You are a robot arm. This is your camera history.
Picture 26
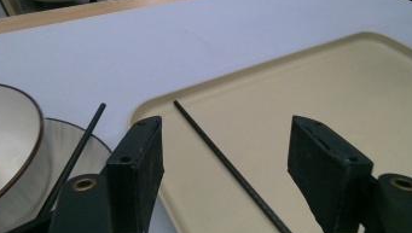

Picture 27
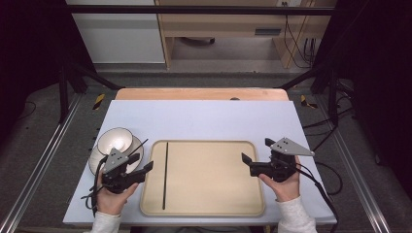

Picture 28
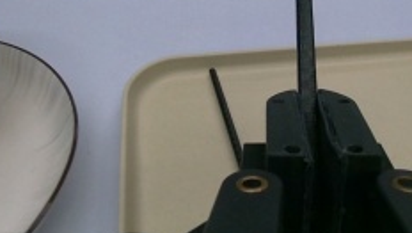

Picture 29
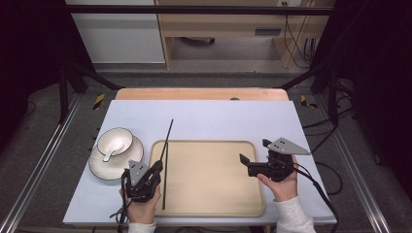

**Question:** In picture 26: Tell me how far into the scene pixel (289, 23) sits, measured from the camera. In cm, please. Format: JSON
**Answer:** {"result_cm": 40.7}

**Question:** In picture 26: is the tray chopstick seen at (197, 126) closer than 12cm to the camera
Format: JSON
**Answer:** {"result": false}

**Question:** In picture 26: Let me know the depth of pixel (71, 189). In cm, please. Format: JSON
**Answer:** {"result_cm": 6.3}

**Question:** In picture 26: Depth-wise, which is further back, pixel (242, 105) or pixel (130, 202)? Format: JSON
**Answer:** {"result": "pixel (242, 105)"}

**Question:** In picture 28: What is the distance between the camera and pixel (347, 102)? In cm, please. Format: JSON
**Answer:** {"result_cm": 9.3}

